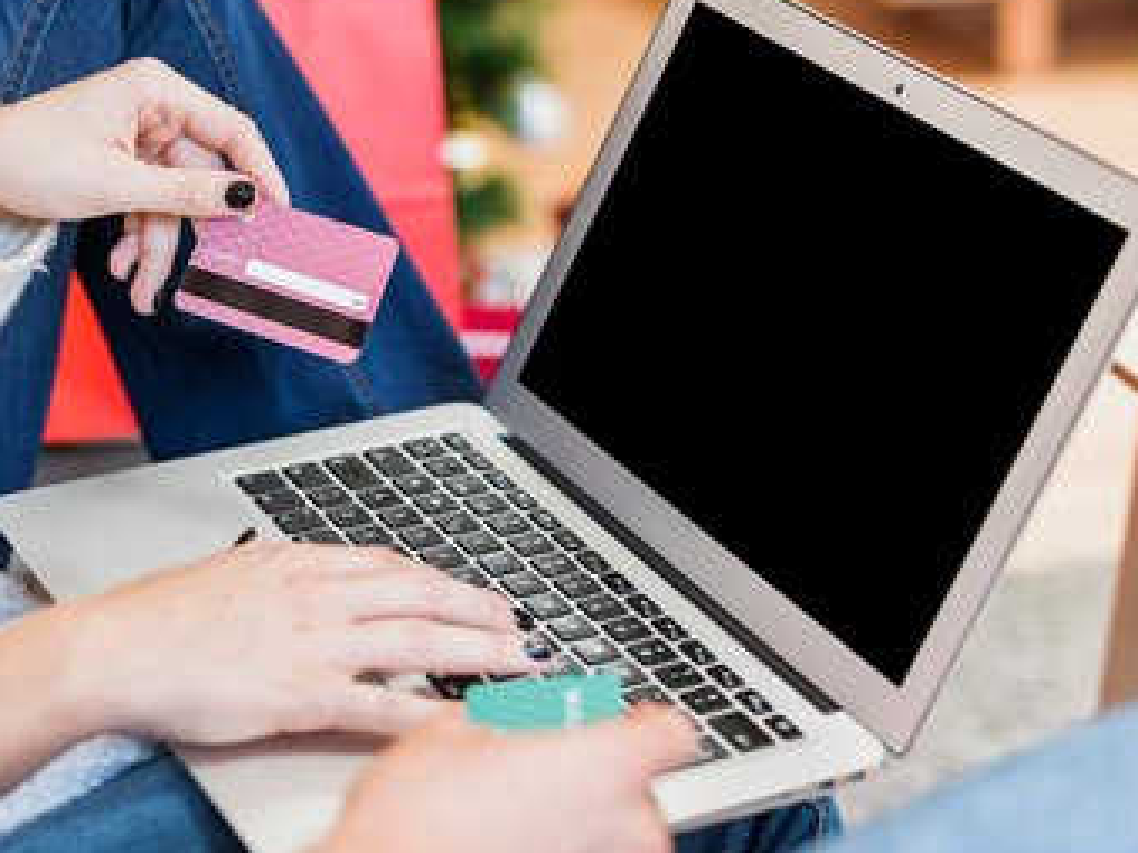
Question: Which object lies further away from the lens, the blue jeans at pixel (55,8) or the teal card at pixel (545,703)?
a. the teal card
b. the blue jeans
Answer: b.

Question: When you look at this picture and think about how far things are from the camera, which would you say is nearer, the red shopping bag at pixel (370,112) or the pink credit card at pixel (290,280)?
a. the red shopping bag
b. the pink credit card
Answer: b.

